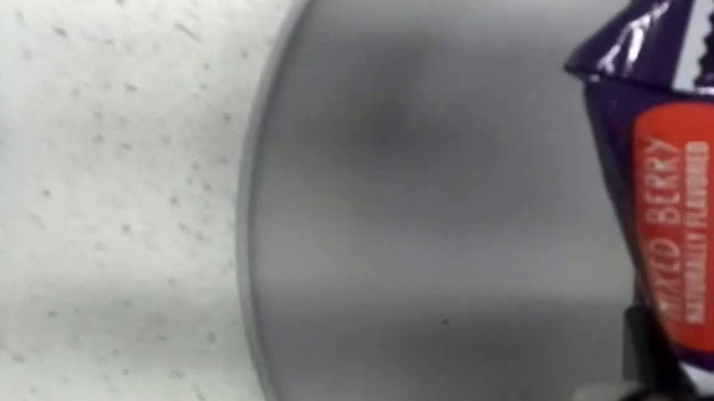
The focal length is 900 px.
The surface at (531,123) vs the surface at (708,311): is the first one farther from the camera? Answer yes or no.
Yes
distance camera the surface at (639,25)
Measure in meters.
0.124 m
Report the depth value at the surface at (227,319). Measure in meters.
0.254 m
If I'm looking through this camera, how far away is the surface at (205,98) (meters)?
0.234 m
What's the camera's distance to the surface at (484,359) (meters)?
0.237 m
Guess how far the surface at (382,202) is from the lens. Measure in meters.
0.228 m
